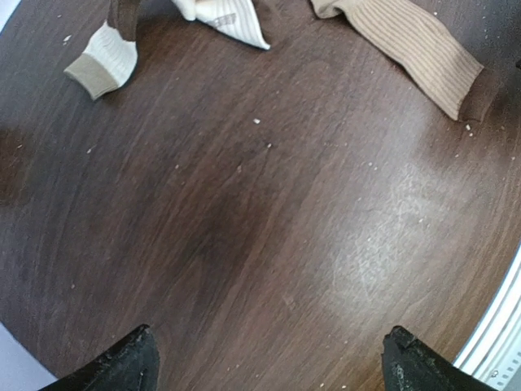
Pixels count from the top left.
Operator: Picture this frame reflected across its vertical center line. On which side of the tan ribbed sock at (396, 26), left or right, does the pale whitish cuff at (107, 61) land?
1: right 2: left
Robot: 1
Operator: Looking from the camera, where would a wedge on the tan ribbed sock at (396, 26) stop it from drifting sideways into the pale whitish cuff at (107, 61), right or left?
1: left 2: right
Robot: 1
